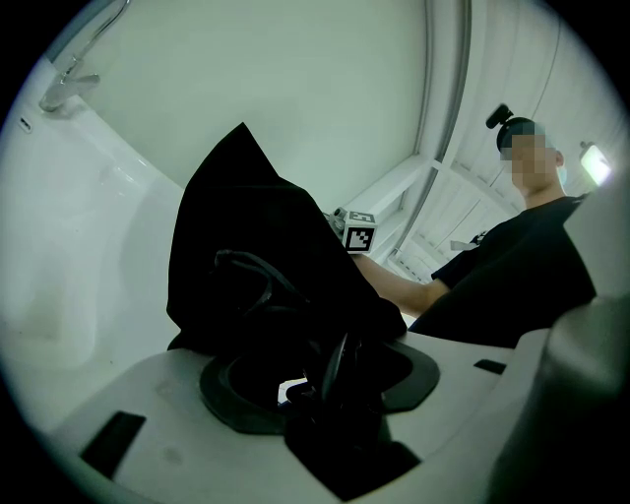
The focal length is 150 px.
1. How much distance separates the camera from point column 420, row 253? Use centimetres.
283.2
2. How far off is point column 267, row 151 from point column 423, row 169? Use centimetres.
160.8
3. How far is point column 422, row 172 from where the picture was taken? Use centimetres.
130.7
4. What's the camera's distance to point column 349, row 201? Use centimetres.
121.3
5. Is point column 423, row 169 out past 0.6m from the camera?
yes
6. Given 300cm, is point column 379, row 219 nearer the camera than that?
yes
